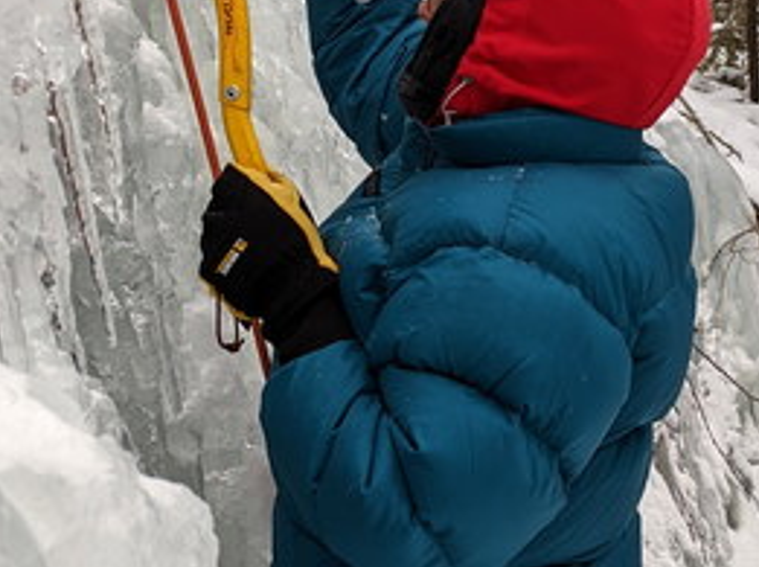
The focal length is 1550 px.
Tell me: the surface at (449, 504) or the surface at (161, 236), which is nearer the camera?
The surface at (449, 504)
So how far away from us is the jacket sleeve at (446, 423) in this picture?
113.6 centimetres
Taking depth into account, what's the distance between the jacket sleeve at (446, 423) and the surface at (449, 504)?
6.1 centimetres
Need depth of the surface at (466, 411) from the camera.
114.2 centimetres
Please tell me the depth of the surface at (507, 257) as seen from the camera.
118.9 centimetres
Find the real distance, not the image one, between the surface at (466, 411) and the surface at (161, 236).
49.8 centimetres
